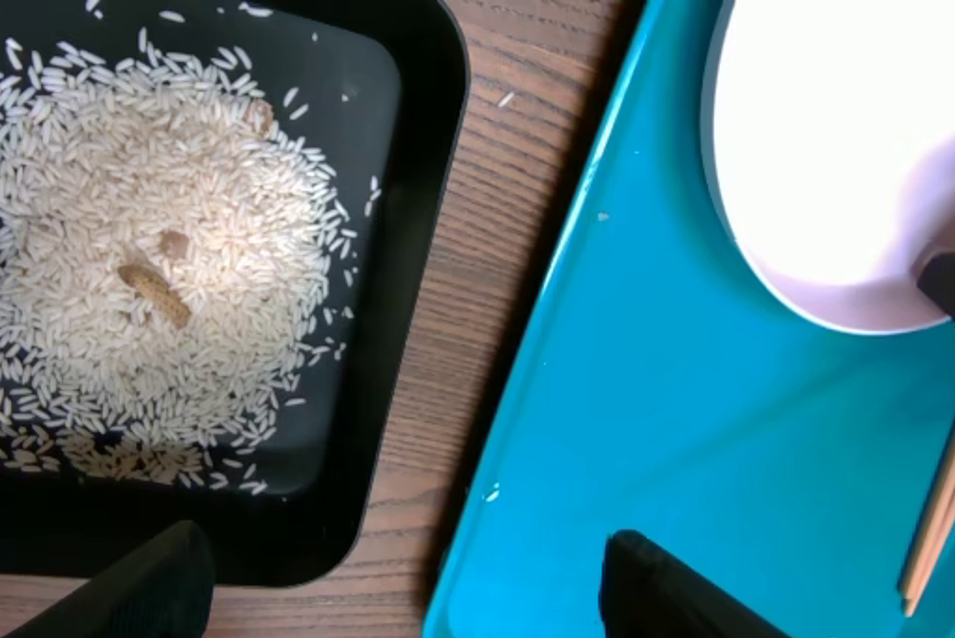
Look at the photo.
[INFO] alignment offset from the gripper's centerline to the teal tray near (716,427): 5.4 inches to the right / 3.2 inches down.
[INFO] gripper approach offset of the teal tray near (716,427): 6.1 inches.
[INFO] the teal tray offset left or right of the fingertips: 5.4 inches to the right.
